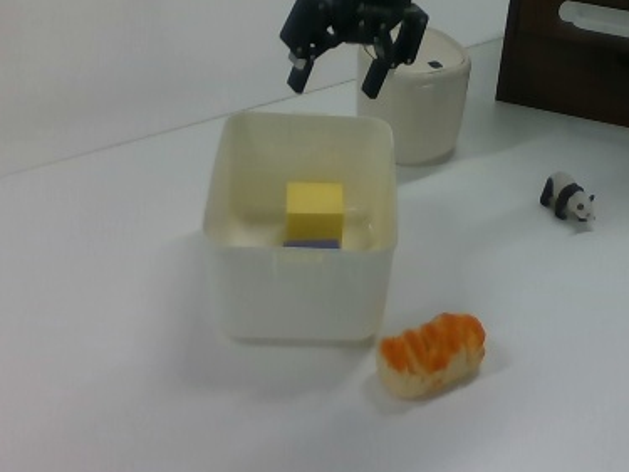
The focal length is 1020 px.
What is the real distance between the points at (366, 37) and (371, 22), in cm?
1.7
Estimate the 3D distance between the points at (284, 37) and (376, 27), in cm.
9.1
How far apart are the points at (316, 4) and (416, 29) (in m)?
0.126
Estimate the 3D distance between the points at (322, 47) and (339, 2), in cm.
4.7
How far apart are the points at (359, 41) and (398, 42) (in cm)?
6.5
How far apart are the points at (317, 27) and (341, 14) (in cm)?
3.2
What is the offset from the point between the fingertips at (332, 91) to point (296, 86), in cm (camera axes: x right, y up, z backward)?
-3.2, 0.3, 3.8
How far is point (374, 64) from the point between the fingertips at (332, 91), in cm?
5.3
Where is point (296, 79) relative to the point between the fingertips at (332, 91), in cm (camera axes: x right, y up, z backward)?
-3.1, 0.9, 4.3
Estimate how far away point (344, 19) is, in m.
0.967
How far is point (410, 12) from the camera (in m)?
1.015
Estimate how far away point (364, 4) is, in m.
0.969
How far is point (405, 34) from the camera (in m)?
1.036
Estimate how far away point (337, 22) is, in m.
0.967
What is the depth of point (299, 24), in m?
0.948
